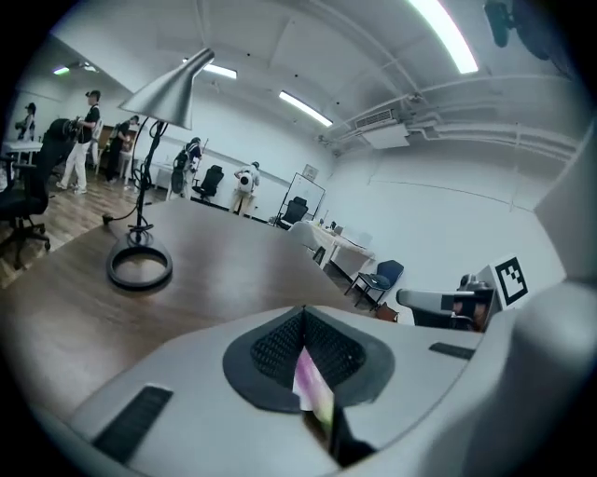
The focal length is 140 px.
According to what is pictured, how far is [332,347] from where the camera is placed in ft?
0.240

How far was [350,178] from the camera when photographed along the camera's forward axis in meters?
3.411

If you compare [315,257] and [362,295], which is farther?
[362,295]

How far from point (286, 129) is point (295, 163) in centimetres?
98.9

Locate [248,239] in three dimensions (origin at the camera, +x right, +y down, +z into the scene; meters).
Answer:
(-0.225, 0.007, 0.588)

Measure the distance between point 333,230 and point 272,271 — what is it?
2066 millimetres

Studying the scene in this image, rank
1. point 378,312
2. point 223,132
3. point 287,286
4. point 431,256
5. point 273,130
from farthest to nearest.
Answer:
point 273,130 → point 223,132 → point 378,312 → point 431,256 → point 287,286

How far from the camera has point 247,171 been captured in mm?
2806

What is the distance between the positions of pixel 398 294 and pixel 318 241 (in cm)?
160.7

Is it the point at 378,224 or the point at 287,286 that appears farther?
the point at 378,224

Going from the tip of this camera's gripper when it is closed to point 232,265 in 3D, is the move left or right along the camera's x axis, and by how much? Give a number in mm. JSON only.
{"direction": "left", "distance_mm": 199}

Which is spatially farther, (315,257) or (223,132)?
(223,132)

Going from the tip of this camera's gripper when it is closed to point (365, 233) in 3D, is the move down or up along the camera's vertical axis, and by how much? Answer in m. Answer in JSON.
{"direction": "up", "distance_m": 0.135}

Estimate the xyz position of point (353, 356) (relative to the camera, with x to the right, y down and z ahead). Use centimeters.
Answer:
(2.7, 6.0, 5.7)

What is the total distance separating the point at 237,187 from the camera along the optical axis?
3.102 m

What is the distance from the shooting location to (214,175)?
10.133ft

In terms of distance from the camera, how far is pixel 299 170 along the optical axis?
3.865m

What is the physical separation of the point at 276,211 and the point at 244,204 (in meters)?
1.033

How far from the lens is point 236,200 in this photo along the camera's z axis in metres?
3.134

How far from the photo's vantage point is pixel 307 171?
155.67 inches

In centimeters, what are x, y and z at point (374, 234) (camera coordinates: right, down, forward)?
(135.3, -7.5, 241.8)

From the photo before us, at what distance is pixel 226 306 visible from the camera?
23.7cm

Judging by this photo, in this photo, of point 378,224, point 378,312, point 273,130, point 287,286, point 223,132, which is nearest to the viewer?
point 287,286

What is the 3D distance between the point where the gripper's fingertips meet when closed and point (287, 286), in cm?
29.3

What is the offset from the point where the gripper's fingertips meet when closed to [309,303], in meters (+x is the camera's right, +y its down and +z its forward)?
(0.015, 0.118, 0.243)

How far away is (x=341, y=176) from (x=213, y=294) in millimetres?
4170

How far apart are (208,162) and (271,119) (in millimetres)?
2041
